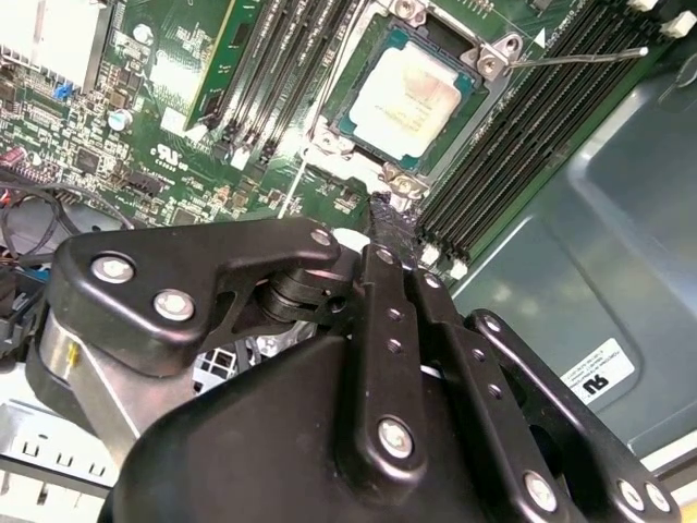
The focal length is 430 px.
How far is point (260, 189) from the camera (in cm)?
24.1
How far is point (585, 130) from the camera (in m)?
0.22
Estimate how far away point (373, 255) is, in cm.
12.1
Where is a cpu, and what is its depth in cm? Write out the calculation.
Position in the image: (408, 93)
Endpoints: (376, 155), (442, 52)
Apparent span = √((442 − 376)² + (155 − 52)²) = 122 px
Real span ≈ 5.6 cm
Depth = focal length × real span / apparent span = 430 × 5.6 / 122 = 19.7 cm
